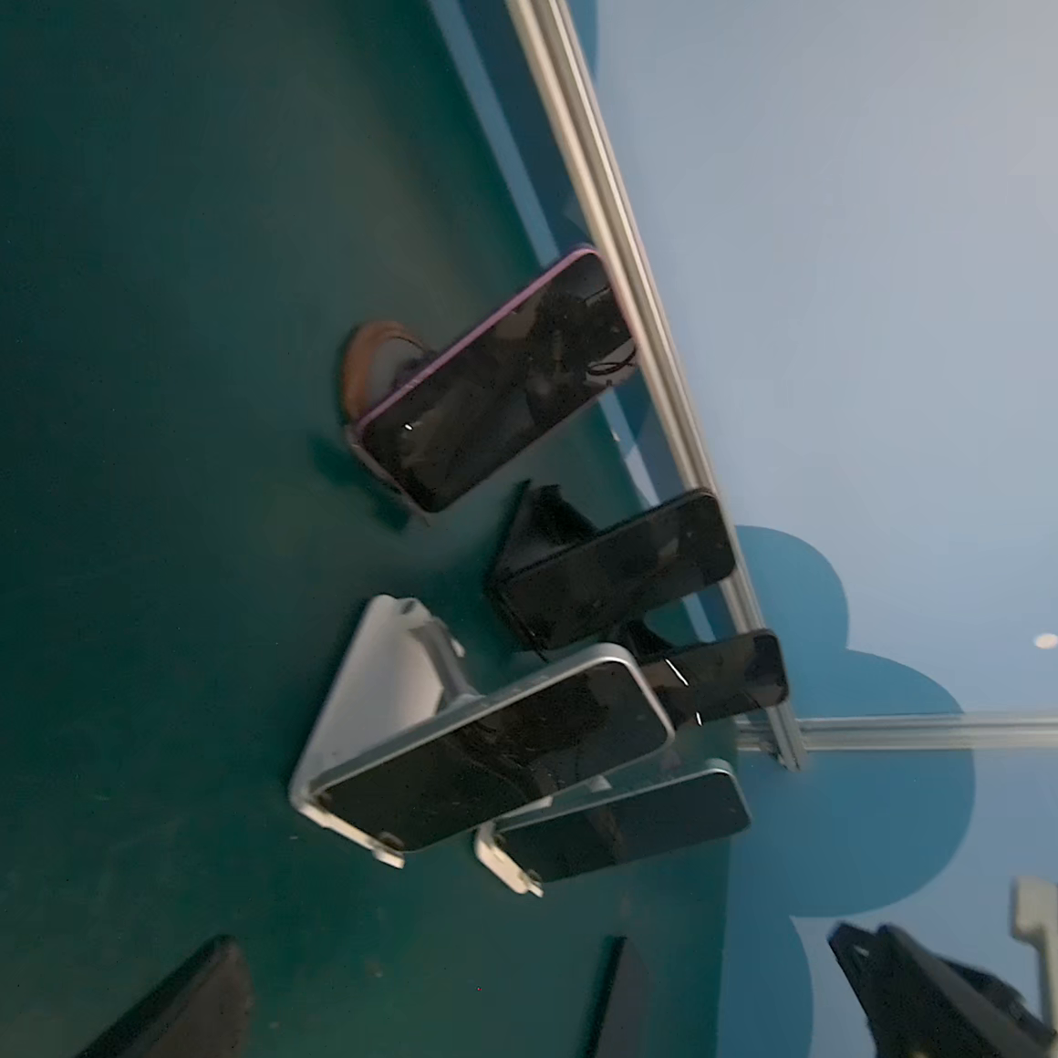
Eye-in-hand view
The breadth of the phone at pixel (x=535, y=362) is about 0.06 metres.
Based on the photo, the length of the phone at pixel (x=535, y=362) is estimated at 0.14 metres.
